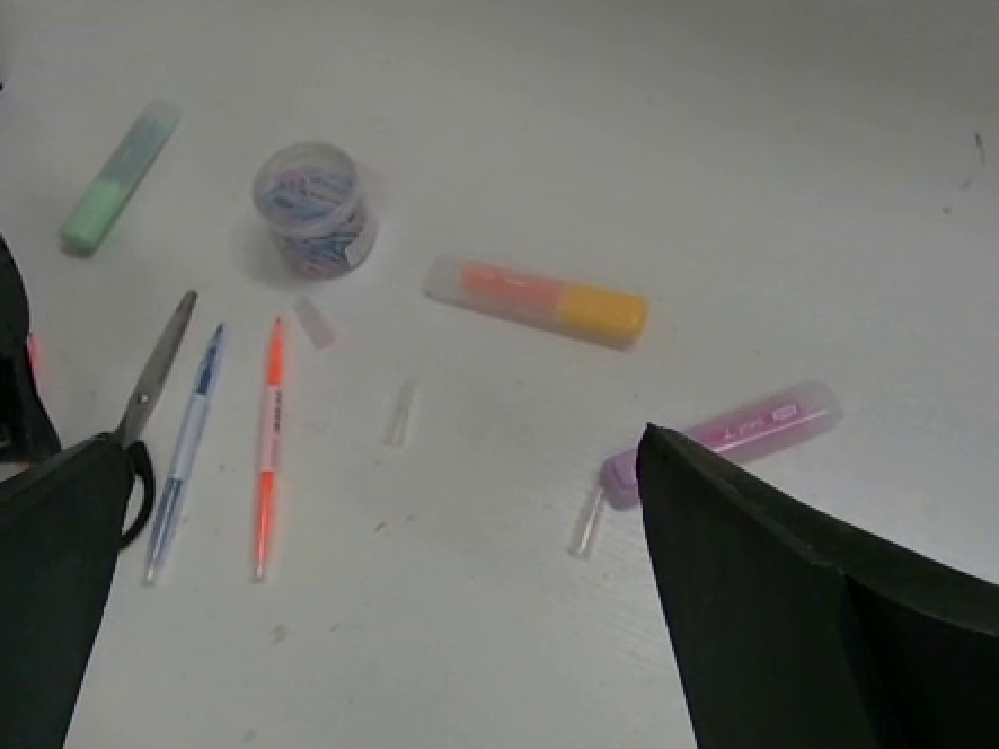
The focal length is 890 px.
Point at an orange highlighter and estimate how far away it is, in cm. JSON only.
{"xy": [585, 310], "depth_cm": 46.3}
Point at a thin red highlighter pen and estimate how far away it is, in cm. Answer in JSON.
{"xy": [269, 432], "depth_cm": 46.7}
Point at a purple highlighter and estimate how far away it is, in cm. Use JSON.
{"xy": [776, 423], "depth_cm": 42.5}
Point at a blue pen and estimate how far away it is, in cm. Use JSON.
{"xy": [190, 434], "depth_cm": 47.4}
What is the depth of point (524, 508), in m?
0.432
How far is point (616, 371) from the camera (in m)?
0.460
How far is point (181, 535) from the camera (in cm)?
45.0
